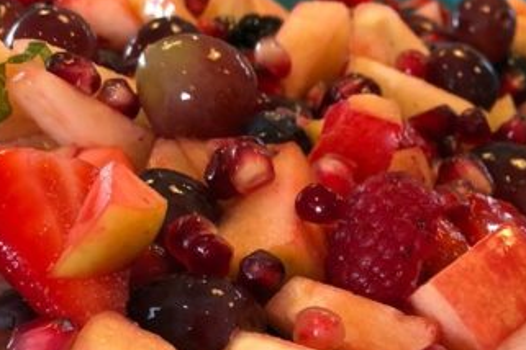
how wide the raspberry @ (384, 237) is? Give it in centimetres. Approx. 1.6 cm
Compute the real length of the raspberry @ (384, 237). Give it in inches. Approx. 0.9 in
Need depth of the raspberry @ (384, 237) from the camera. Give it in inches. Approx. 14.3 in
